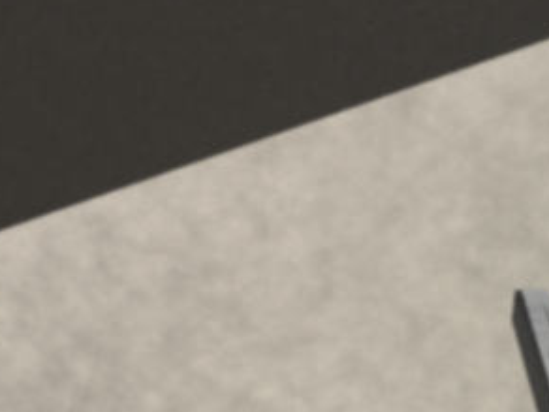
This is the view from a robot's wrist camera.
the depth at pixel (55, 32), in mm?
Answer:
313 mm.
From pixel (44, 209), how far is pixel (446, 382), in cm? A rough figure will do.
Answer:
118 cm.
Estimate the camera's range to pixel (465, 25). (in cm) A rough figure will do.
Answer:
30 cm.
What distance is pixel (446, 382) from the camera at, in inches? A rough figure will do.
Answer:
57 in.
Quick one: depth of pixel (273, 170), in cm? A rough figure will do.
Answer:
125 cm.
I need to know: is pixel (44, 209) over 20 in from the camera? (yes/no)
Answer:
No.
